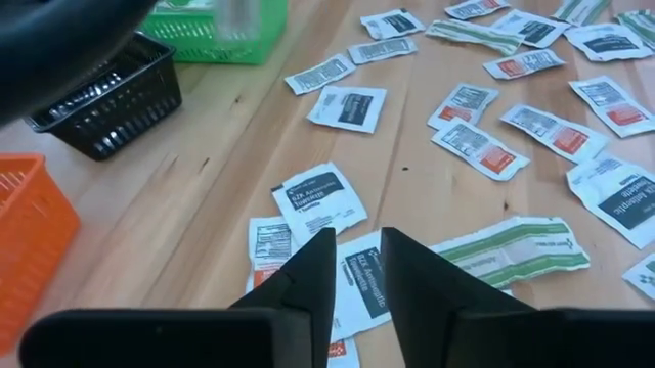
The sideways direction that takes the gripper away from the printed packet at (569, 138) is left.
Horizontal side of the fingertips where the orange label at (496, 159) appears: right
